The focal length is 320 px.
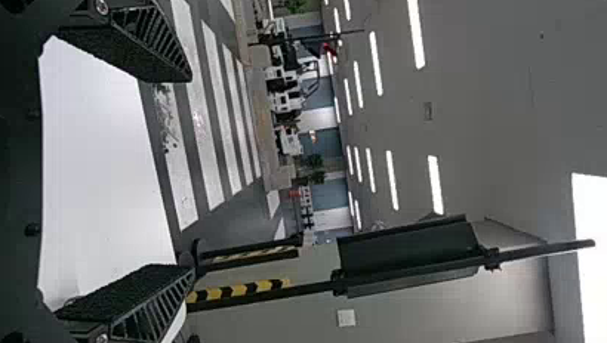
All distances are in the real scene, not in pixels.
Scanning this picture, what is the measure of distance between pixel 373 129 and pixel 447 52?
14.306 feet

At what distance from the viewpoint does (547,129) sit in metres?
2.115

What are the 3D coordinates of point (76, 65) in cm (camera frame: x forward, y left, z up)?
(53.7, 37.6, 17.5)

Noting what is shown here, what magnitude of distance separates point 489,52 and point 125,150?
2.925 metres

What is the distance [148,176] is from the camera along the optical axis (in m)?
0.712

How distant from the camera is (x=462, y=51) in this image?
3.077 m

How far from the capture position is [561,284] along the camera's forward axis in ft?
7.221

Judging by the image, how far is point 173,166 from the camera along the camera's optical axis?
8.548 ft

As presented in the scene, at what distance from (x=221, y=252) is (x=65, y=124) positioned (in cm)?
246.6

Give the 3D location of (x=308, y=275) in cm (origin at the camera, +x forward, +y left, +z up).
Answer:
(248.6, -4.2, -80.8)

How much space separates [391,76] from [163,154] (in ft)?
14.269

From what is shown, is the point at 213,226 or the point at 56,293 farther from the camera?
the point at 213,226

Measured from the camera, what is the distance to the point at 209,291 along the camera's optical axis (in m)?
2.460

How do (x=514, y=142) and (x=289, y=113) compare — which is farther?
(x=289, y=113)

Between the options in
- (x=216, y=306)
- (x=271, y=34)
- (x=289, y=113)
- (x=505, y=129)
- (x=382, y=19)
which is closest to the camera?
(x=216, y=306)

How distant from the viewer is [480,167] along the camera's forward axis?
306.3 centimetres

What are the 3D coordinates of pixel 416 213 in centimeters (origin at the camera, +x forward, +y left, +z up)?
(529.9, -188.7, -70.3)

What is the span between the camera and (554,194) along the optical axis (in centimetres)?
213.5

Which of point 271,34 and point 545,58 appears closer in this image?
point 545,58

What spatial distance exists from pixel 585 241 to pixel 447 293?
105.3 cm

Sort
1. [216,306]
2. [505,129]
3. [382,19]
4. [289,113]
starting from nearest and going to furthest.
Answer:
[216,306]
[505,129]
[382,19]
[289,113]

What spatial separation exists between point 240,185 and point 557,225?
3712mm

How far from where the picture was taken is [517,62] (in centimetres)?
230.7
